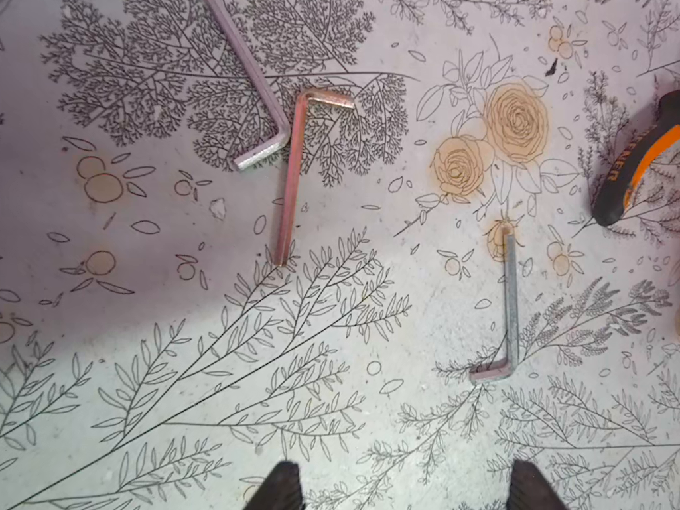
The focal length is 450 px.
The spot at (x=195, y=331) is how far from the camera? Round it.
about 18 cm
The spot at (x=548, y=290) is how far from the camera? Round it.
about 22 cm
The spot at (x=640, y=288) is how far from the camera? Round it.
about 23 cm
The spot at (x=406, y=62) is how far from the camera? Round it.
about 20 cm
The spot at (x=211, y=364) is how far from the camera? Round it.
about 18 cm
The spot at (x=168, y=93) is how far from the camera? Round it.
about 17 cm
